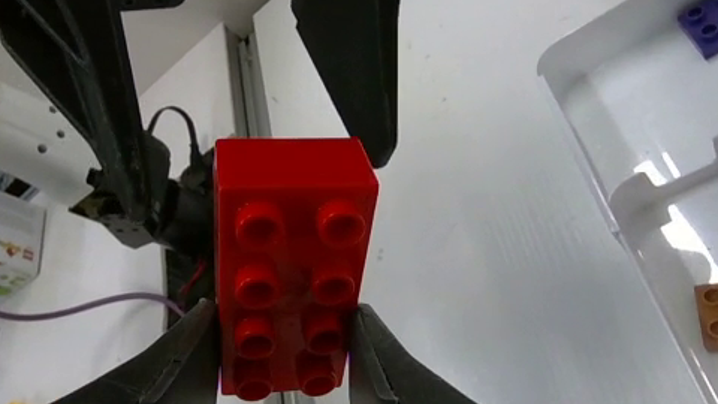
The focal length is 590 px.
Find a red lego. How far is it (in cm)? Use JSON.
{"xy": [296, 199], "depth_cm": 11.3}
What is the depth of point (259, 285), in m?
0.122
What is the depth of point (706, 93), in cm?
32.9
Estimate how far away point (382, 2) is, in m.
0.164
